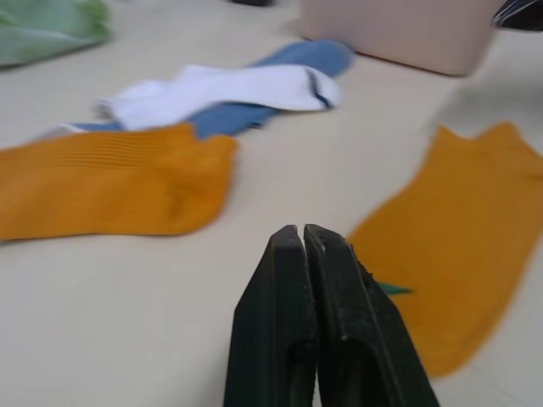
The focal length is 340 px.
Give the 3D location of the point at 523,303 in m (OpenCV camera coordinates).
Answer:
(0.120, 0.048, 0.158)

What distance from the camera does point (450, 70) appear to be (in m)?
0.344

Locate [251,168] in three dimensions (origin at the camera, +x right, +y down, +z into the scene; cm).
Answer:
(-1.3, -2.4, 23.4)

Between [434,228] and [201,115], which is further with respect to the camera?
[201,115]

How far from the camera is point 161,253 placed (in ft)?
0.586

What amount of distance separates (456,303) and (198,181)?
5.83 inches

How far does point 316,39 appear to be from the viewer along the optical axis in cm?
41.1

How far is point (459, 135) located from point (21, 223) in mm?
308

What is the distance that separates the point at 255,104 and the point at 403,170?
0.128 metres

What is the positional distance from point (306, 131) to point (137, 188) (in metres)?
0.138

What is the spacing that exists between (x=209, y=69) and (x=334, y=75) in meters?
0.129

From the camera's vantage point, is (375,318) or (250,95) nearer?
(375,318)

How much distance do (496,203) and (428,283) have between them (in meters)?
0.080

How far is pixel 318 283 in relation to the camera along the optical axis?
71 mm

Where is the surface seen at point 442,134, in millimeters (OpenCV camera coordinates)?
(128, -51, 249)

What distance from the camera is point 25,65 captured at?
35.9 centimetres

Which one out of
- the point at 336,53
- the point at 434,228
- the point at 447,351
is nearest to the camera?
the point at 447,351

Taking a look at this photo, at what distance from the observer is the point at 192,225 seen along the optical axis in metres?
0.191

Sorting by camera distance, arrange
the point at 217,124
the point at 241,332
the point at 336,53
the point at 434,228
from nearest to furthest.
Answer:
the point at 241,332
the point at 434,228
the point at 217,124
the point at 336,53

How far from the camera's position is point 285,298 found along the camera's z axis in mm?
62

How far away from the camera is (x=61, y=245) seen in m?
0.181

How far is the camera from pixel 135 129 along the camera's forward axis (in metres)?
0.253

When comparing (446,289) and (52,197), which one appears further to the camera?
(52,197)
